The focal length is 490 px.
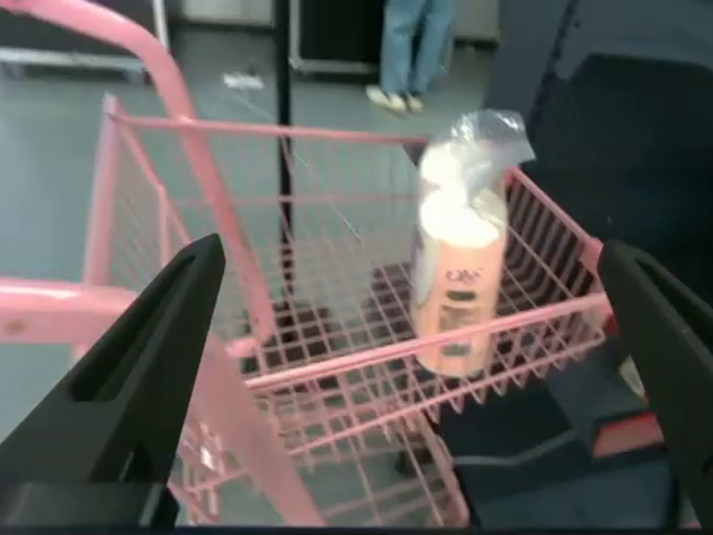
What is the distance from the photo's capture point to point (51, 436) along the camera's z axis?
0.233 feet

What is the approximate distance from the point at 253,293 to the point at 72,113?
1657mm

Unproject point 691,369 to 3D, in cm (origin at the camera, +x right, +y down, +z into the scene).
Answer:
(5.8, 1.8, 8.1)

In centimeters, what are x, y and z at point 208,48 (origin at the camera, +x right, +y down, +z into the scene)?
(-75.2, -113.0, 258.8)

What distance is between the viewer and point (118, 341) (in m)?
0.092

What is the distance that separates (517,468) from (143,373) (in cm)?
100.1

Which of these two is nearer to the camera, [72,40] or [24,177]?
[24,177]

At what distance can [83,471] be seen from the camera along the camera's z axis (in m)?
0.066

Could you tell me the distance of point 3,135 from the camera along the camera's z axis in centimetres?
179.9

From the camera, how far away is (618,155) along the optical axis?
70.6cm

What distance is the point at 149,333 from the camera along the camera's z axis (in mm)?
96

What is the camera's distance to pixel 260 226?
1562 mm

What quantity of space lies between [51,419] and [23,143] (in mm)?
2087

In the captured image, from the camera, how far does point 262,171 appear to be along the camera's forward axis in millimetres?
1805

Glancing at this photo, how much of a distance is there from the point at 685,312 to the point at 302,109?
227.5cm

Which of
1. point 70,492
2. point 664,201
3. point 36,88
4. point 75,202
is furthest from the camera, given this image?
point 36,88

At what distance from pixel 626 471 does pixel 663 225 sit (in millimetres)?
507

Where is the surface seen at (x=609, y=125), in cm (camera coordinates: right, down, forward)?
(35.1, -19.6, 66.2)

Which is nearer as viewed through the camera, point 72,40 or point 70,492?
point 70,492

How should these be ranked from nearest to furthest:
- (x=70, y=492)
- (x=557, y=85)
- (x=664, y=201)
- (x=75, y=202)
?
(x=70, y=492) → (x=557, y=85) → (x=664, y=201) → (x=75, y=202)

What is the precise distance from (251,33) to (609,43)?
2690mm

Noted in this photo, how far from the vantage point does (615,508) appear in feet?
2.977

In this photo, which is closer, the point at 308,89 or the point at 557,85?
the point at 557,85
